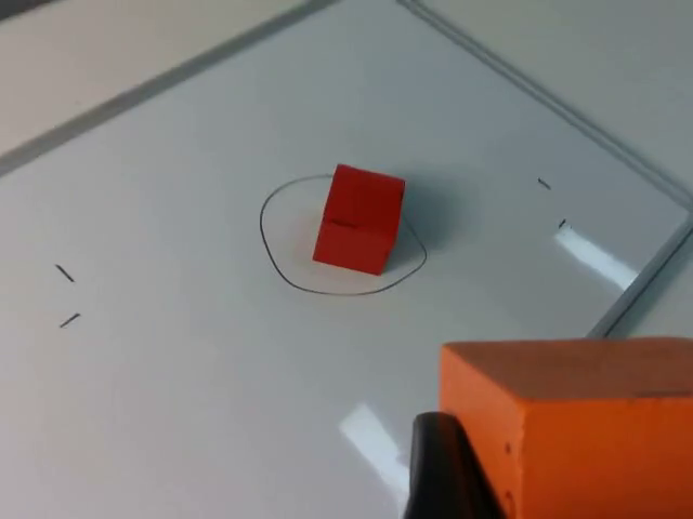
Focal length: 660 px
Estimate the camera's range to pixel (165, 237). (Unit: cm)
The distance between the lens and pixel (165, 237) is 46 cm.
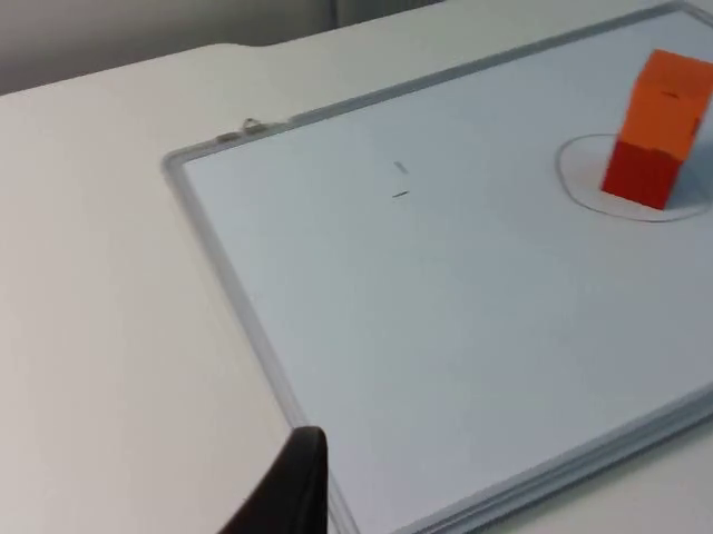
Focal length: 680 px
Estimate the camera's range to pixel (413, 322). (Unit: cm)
The distance between the lens and pixel (413, 322) is 47 cm.
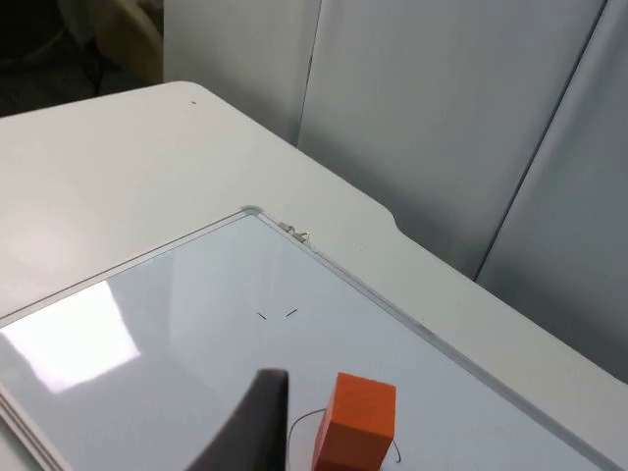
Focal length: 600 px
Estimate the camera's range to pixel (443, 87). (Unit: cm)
The distance between the lens and pixel (443, 87) is 80 cm.
